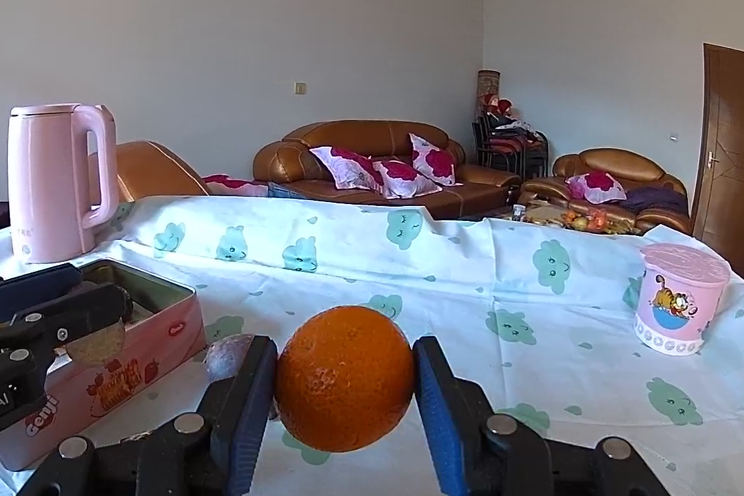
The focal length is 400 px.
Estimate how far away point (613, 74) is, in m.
3.083
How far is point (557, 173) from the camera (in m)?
3.348
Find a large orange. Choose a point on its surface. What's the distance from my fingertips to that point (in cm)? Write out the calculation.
Where the fingertips would meet: at (344, 353), depth ≈ 12.9 cm
Large orange: at (345, 369), depth ≈ 10.4 cm
Ahead = object depth - fingertip depth = 10.4 - 12.9 = -2.5 cm
Right of the fingertips ≈ 0.0 cm
Down from the fingertips ≈ -0.3 cm
Distance = sqrt(ahead^2 + right^2 + down^2) = sqrt((-2.5)^2 + 0.0^2 + (-0.3)^2) = 2.5 cm
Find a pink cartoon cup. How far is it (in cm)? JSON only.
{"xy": [682, 287], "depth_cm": 25.5}
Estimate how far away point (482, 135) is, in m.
3.832
